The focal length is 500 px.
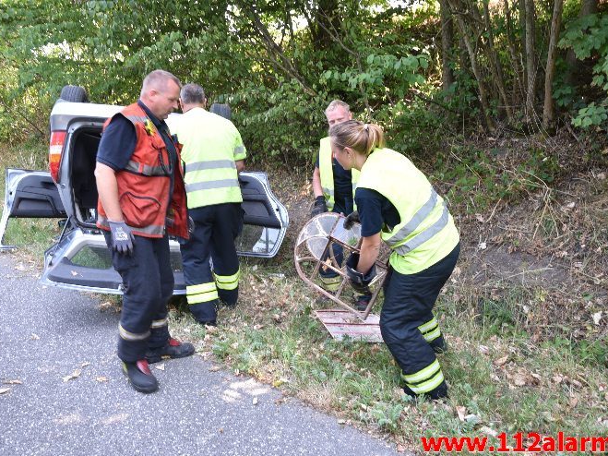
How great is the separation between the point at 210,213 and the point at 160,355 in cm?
121

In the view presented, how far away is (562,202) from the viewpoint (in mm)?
5278

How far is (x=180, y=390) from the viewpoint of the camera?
131 inches

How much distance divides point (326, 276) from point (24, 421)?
9.33ft

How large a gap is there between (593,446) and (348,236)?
80.9 inches

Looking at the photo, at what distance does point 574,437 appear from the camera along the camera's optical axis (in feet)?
9.69

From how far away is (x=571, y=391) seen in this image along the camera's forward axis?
3495 mm

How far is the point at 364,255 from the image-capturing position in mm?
3224

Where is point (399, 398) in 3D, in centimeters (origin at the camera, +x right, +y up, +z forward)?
(62, -110, 325)

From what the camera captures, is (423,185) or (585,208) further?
(585,208)

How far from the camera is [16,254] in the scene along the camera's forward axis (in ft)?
20.1

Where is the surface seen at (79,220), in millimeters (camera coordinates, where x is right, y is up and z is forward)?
(-1967, 69, 4451)

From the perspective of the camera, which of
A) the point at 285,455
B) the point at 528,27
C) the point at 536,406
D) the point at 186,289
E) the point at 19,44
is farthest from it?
the point at 19,44

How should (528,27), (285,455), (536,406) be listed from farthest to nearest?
(528,27)
(536,406)
(285,455)

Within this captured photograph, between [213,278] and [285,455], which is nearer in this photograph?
[285,455]

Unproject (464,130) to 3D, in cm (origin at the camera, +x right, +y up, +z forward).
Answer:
(215, 130, 670)

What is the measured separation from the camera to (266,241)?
218 inches

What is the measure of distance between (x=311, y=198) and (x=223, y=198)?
10.6 ft

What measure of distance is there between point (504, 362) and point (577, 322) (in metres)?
0.91

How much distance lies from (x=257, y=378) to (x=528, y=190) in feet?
12.3

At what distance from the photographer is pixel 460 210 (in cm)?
579

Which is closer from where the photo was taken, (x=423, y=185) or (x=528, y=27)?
(x=423, y=185)

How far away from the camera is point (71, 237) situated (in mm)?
4397
